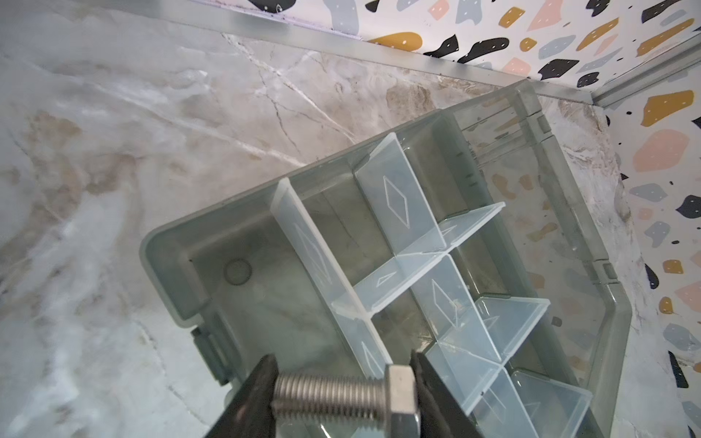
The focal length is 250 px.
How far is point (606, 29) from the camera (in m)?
0.296
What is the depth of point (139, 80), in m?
0.147
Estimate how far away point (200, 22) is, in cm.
17.0
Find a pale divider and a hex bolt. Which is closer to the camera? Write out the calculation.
Pale divider: pixel (290, 203), depth ≈ 11.7 cm
Hex bolt: pixel (376, 403), depth ≈ 7.9 cm
Compare the depths: 7.9 < 11.7
Closer: hex bolt
